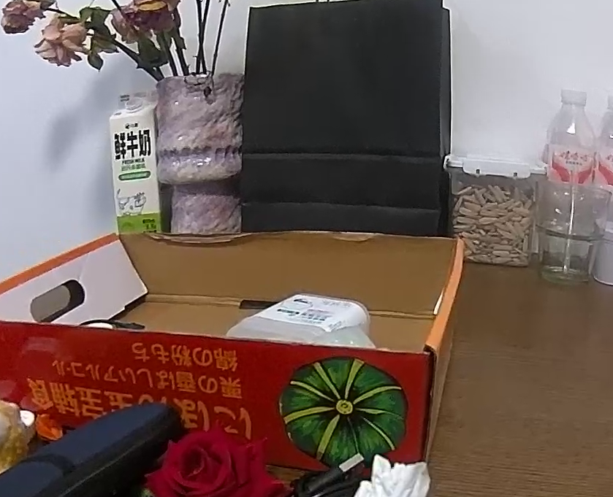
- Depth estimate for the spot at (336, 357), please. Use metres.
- The spot at (336, 357) sits about 0.229m away.
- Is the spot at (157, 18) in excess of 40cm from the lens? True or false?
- true
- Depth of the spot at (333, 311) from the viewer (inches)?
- Its depth is about 13.7in.
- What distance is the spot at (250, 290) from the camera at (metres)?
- It's about 0.495m away.
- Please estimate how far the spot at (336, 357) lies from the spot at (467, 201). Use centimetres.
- Roughly 44.0cm.
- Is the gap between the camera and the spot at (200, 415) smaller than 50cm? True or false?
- true
